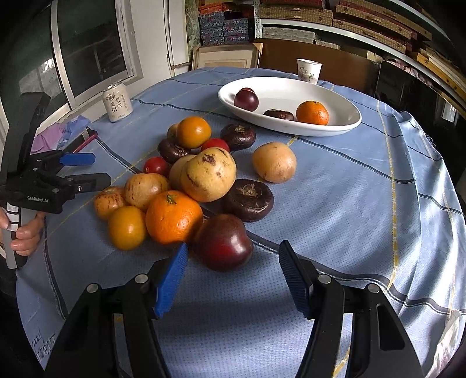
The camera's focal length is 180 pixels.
please estimate depth for the blue cloth at (369,205)
Measure in inches.
=> Approx. 6.1 inches.
How far away does the white oval plate sit from the point where this was shot? Measure in inches.
=> Approx. 13.4 inches.
How wide is the dark fruit at (222,246), so I know how far to open the claw? Measure in inches.
=> Approx. 1.4 inches.
Is it the paper cup or the dark fruit at (222,246) that's farther from the camera?
=> The paper cup.
